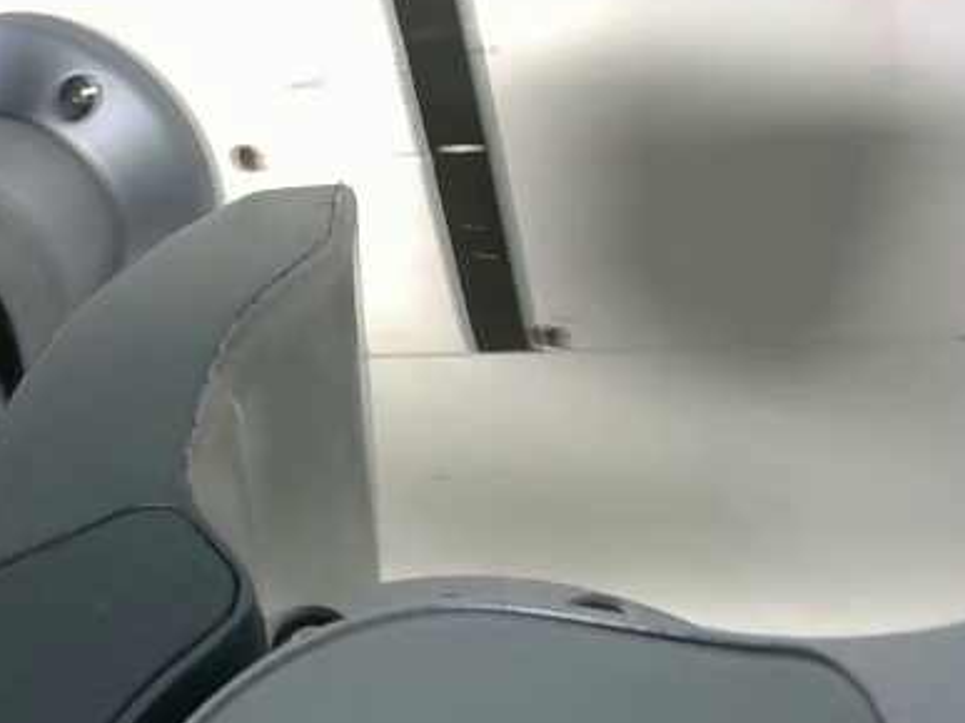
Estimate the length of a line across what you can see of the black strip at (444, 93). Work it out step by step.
Real size ≈ 1.8 cm
Edges: (418, 99), (486, 84)
Size in the image = sqrt((486 - 418)^2 + (99 - 84)^2) = 70 px
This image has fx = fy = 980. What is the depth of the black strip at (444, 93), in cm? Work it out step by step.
Distance = focal length * real size / size in the image = 980 * 1.8 / 70 = 25.2 cm
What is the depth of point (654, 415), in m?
0.295
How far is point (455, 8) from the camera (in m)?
0.243
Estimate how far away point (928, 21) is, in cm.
21.5
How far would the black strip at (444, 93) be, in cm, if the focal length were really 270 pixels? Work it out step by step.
Distance = focal length * real size / size in the image = 270 * 1.8 / 70 = 6.9 cm
